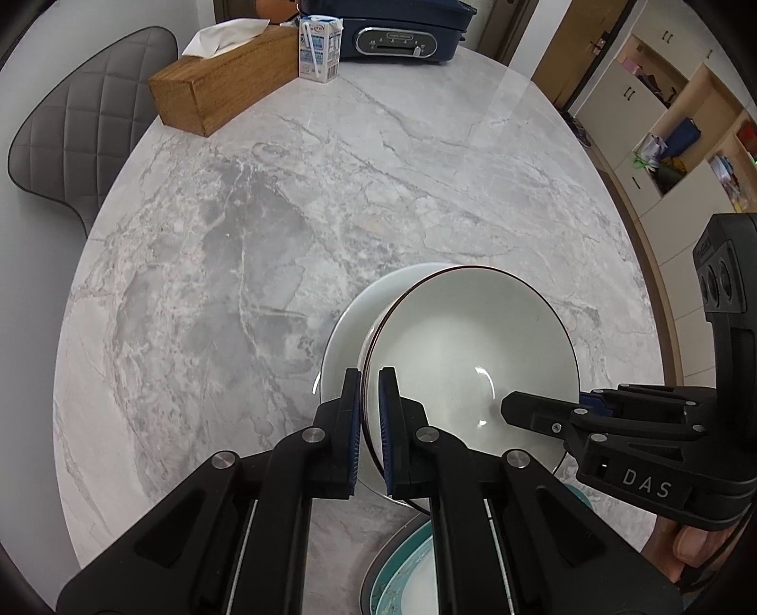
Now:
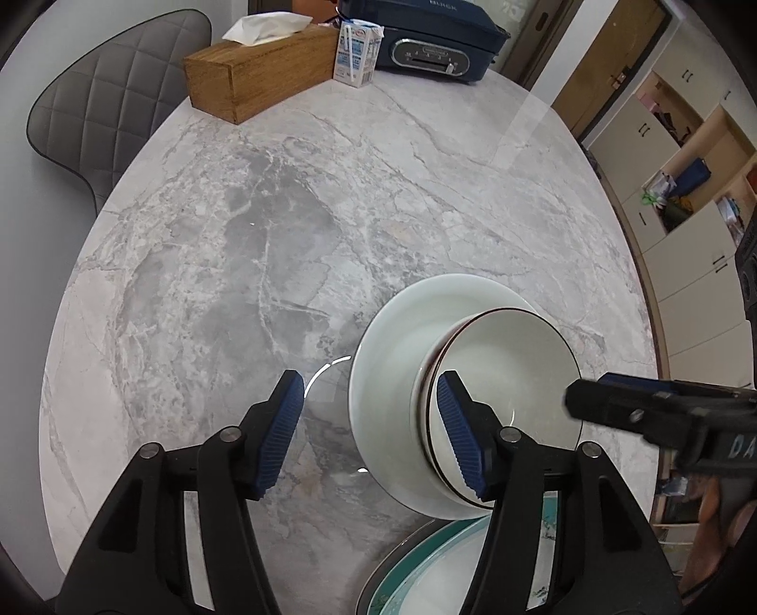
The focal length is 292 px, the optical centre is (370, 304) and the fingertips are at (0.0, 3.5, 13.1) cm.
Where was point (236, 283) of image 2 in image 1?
[217, 294]
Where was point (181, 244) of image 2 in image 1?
[163, 263]
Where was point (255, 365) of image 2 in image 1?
[241, 371]
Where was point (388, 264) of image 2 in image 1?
[362, 258]
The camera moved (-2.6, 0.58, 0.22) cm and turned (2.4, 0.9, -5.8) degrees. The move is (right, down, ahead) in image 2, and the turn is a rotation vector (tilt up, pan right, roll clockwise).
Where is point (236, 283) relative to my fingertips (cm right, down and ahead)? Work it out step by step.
Same point in image 1: (217, 294)
Lens distortion: too large to triangulate
Depth by eye ≈ 25.0 cm
Right of the camera ≈ -12.4 cm
Down from the camera ≈ -1.9 cm
From the fingertips = (right, down, depth) − fingertips = (-12.4, -1.9, 25.0) − (0.0, 3.5, 13.1) = (-12.4, -5.4, 11.9) cm
Between the fingers? no
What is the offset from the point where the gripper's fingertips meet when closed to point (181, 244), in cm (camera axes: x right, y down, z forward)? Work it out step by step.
Same point in image 1: (163, 263)
Lens distortion: too large to triangulate
Depth by eye ≈ 25.2 cm
Right of the camera ≈ -19.6 cm
Down from the camera ≈ -6.2 cm
From the fingertips = (right, down, depth) − fingertips = (-19.6, -6.2, 25.2) − (0.0, 3.5, 13.1) = (-19.6, -9.7, 12.1) cm
Between the fingers? no
